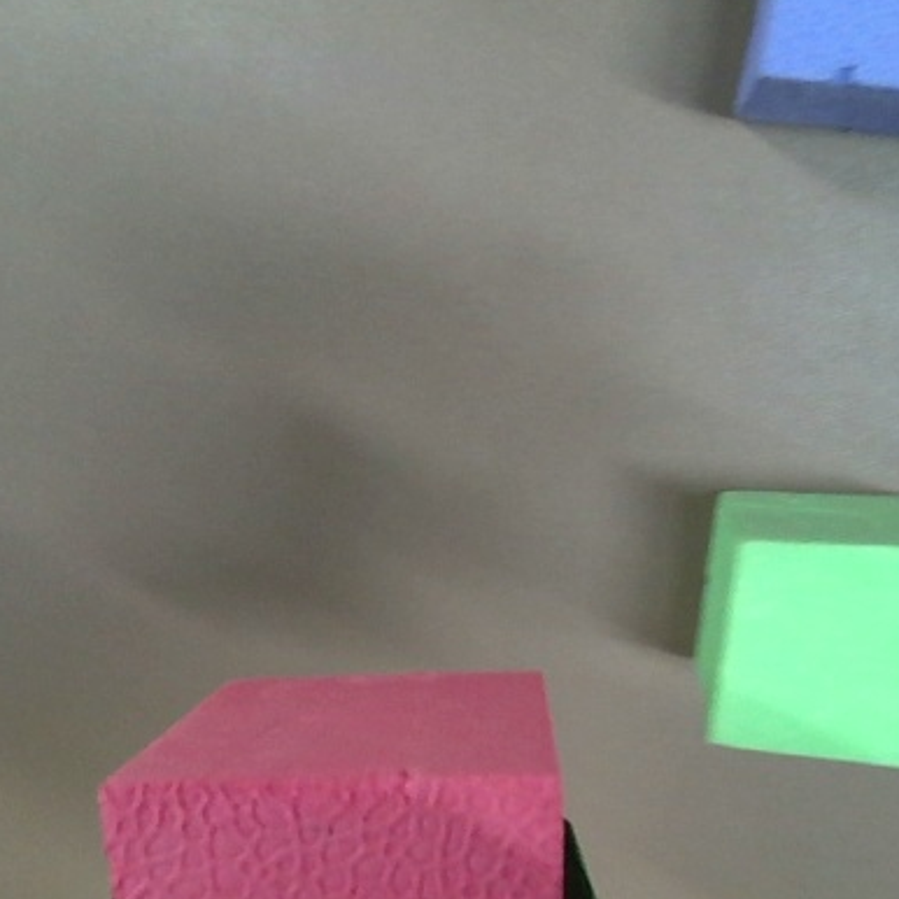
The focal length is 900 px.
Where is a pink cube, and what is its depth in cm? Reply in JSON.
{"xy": [334, 846], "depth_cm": 11.5}
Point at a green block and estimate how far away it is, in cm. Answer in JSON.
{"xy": [839, 597], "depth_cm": 22.9}
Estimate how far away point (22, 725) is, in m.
0.36
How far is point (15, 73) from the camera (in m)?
0.29
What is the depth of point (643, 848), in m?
0.32
